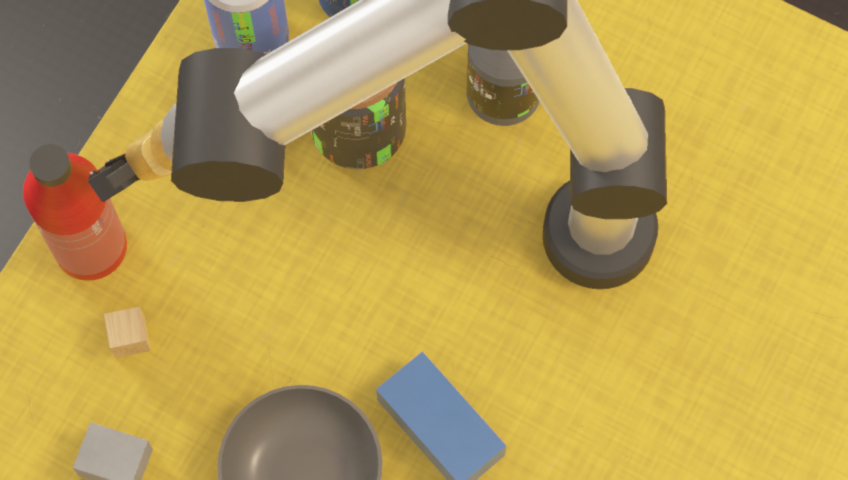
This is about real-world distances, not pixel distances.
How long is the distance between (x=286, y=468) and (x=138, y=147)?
0.328 m

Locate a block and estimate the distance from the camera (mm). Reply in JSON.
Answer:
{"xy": [440, 421], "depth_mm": 1546}

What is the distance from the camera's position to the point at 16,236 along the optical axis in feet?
8.107

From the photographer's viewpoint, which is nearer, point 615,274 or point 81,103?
point 615,274

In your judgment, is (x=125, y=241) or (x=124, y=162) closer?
(x=124, y=162)

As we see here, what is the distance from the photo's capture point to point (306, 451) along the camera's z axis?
1.570 metres

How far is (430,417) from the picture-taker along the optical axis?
5.077 feet

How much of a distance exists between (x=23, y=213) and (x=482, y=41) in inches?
55.30

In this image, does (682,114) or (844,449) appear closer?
(844,449)

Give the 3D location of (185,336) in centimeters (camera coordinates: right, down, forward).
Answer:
(-19.8, 8.0, 160.7)

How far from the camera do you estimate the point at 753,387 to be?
1591mm

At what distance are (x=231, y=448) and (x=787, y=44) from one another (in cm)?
60.0

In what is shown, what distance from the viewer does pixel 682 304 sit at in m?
1.615

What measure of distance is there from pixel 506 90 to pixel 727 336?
0.274m

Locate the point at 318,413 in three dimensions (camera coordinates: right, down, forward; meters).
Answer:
(-0.086, 0.141, 1.571)

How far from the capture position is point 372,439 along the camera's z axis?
154.6 cm

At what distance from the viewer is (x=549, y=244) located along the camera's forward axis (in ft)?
5.250

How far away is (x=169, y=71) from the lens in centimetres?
168.9
